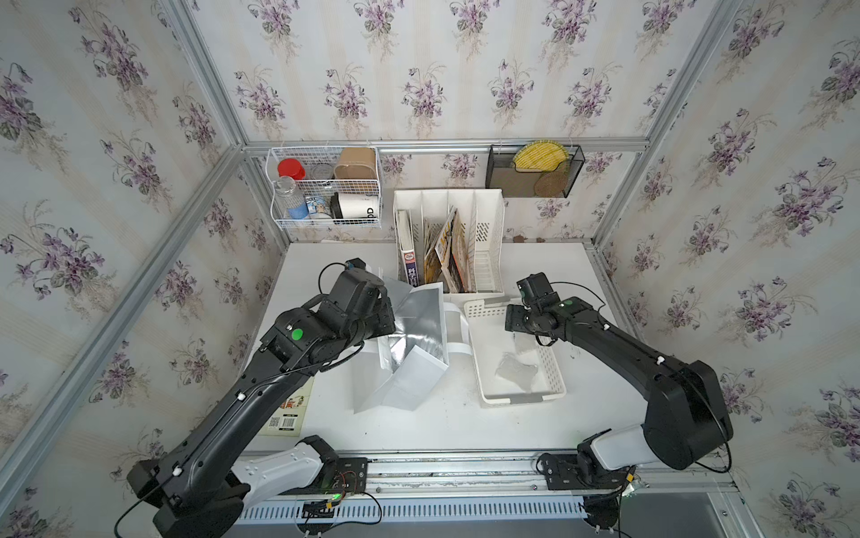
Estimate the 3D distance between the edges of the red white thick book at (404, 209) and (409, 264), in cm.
19.1
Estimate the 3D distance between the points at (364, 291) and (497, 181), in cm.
65.3
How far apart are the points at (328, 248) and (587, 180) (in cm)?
94.2
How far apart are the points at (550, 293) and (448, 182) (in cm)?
56.5
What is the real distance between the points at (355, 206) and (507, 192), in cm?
45.7
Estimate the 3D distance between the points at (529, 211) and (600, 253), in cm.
34.3
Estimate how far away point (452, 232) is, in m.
0.94
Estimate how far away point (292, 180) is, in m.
0.88
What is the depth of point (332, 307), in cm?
46.9
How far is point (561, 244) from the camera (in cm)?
124.6
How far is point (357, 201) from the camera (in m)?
0.95
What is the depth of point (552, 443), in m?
0.82
